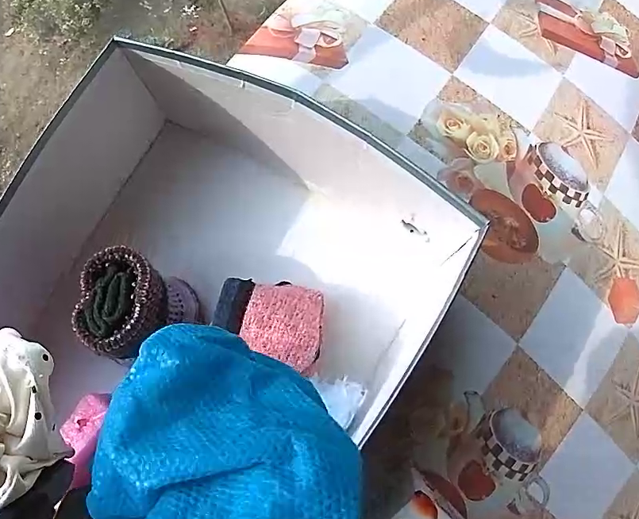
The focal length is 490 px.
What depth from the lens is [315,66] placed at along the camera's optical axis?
315 millimetres

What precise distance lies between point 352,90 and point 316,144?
95mm

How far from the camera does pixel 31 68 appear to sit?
126.0 centimetres

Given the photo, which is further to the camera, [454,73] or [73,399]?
[454,73]

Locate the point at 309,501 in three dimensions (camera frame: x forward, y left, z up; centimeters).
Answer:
(7.3, 0.0, -3.9)

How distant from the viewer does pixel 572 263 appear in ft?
0.943

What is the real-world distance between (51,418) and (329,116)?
0.537ft

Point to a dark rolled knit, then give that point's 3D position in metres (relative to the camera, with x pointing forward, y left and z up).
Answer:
(117, 307), at (0.217, 0.095, -0.022)

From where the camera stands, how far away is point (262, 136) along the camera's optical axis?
10.43 inches

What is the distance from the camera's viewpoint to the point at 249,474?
0.247 ft

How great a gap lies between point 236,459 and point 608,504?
0.303 metres

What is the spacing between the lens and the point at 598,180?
11.75 inches

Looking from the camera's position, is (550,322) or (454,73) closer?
(550,322)

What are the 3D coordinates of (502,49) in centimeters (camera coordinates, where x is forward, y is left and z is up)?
(31.8, -13.9, 15.3)

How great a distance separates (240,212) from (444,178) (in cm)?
12.9

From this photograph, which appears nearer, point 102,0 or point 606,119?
point 606,119

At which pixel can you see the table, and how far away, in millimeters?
[603, 113], 308 millimeters

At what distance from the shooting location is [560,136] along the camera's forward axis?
0.305 m

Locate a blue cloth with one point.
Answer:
(217, 493)

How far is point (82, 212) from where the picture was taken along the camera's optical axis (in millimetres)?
266
